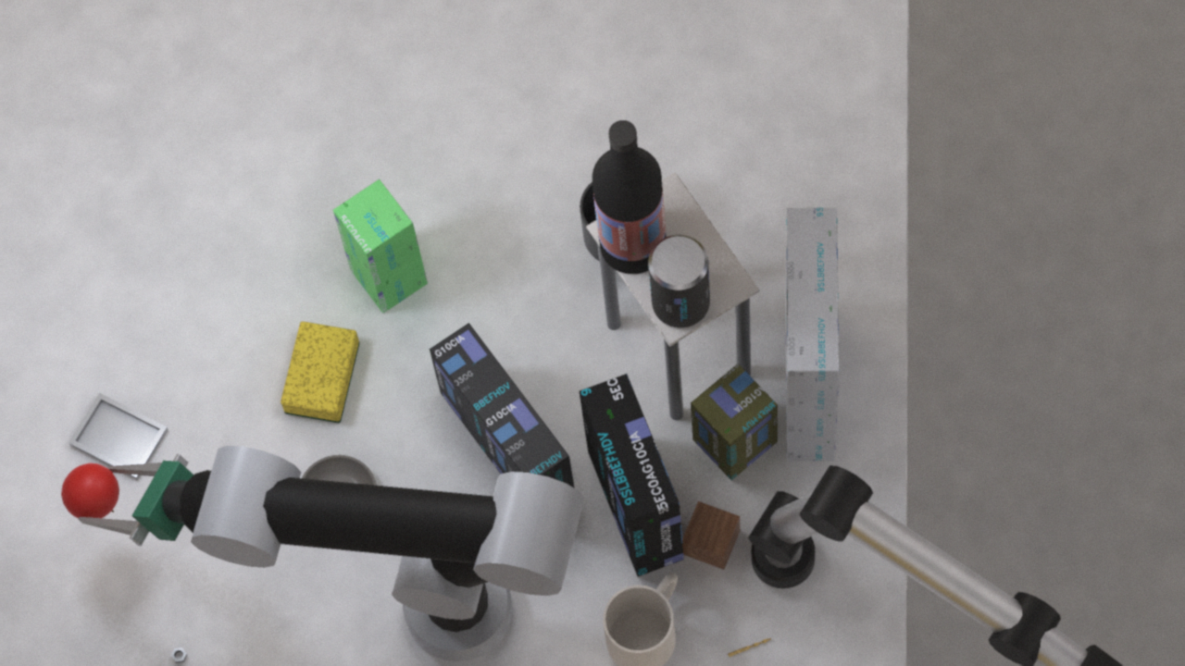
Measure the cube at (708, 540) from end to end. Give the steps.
True size ≈ 6.6 cm
Edges: (701, 561), (720, 509)
Size in the image = √((720 − 701)² + (561 − 509)²) = 55 px
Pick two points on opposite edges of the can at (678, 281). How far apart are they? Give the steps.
True size ≈ 6.4 cm
Edges: (650, 282), (708, 280)
Size in the image = √((708 − 650)² + (282 − 280)²) = 58 px
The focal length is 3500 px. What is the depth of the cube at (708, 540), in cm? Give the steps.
Depth = focal length × true size ÷ size in the image = 3500 × 6.6 ÷ 55 = 420.0 cm
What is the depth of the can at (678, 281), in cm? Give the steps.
Depth = focal length × true size ÷ size in the image = 3500 × 6.4 ÷ 58 = 386.2 cm
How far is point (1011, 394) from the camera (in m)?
5.03
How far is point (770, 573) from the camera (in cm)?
408.7
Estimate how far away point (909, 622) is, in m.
4.92
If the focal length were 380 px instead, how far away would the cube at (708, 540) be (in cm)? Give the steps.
Depth = focal length × true size ÷ size in the image = 380 × 6.6 ÷ 55 = 45.6 cm
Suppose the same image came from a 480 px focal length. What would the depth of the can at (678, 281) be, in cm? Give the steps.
Depth = focal length × true size ÷ size in the image = 480 × 6.4 ÷ 58 = 53.0 cm
